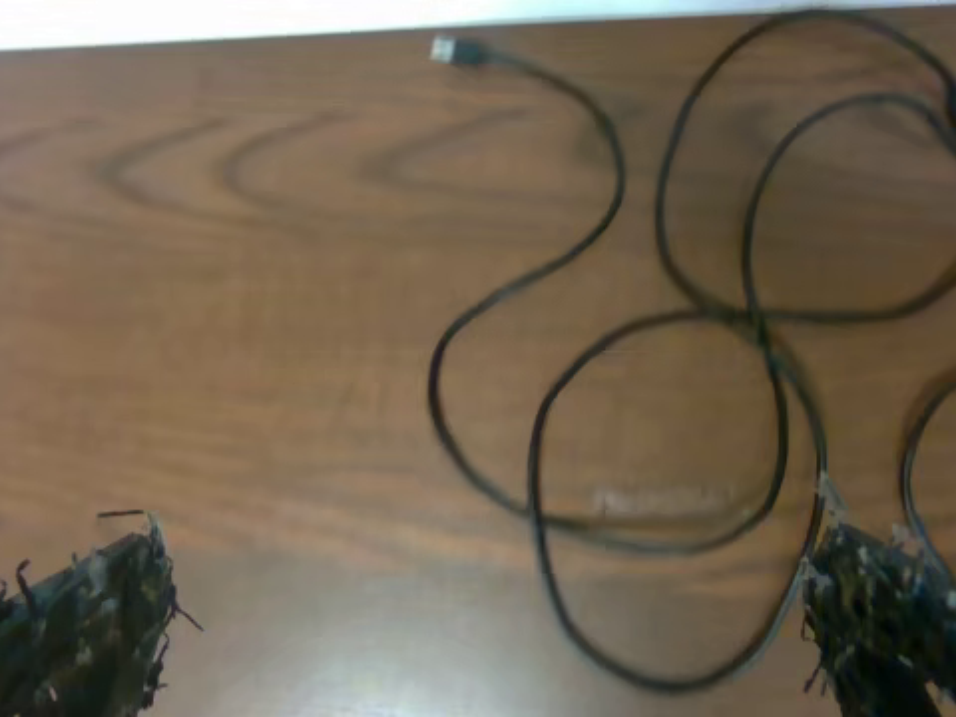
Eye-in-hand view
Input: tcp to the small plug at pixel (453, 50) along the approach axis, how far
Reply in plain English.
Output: Still 38.6 cm.
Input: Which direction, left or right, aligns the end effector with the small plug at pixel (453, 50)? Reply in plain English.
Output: It's left for the small plug at pixel (453, 50).
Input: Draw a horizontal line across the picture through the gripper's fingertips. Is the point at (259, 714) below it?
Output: Yes.
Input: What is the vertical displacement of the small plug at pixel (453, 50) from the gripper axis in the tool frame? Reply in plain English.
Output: A correction of 7.7 cm up.
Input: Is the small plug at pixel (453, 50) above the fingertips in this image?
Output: Yes.
